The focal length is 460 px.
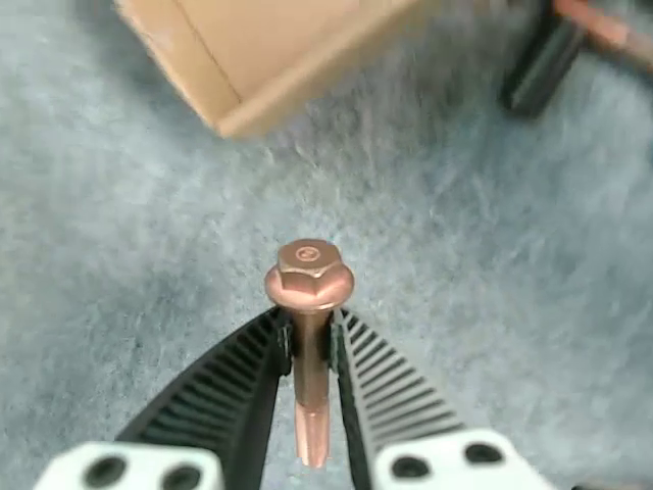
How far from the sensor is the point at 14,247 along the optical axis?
0.251 meters

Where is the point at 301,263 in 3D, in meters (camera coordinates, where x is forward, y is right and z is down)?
(0.115, -0.006, 0.005)

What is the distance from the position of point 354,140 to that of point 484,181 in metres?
0.059

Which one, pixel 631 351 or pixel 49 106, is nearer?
pixel 631 351

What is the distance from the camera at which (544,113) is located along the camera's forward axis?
0.619 feet

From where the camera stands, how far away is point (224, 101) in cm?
18.4

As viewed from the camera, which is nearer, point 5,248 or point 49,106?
point 49,106

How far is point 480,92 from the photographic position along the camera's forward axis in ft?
0.627

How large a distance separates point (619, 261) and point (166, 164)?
20.9cm

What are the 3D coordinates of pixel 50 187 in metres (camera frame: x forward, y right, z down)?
(0.238, -0.143, -0.030)

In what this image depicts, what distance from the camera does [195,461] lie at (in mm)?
73

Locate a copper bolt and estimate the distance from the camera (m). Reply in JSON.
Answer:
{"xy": [311, 347], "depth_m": 0.125}

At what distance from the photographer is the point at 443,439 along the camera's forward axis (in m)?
0.077

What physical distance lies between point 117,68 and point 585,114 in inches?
8.14

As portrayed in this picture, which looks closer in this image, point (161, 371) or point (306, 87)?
point (306, 87)

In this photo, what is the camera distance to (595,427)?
213 millimetres

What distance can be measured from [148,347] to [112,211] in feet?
0.245

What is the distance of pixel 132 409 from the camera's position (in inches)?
10.29
